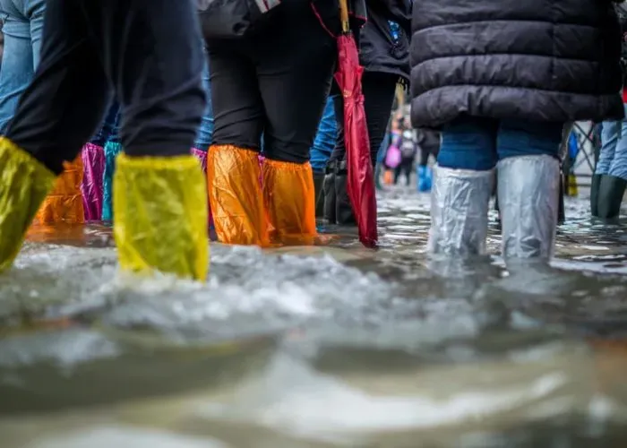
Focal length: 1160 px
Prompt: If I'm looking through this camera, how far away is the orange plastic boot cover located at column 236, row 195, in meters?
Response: 3.960 m

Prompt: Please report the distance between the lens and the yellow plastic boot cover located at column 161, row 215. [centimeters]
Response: 305.4 cm

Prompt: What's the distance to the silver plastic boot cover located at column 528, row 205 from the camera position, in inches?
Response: 138.0 in

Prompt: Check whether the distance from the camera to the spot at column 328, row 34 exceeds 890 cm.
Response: no

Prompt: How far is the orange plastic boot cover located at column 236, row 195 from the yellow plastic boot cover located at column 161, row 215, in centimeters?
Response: 91.9 cm

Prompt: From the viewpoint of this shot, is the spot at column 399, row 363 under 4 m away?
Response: yes

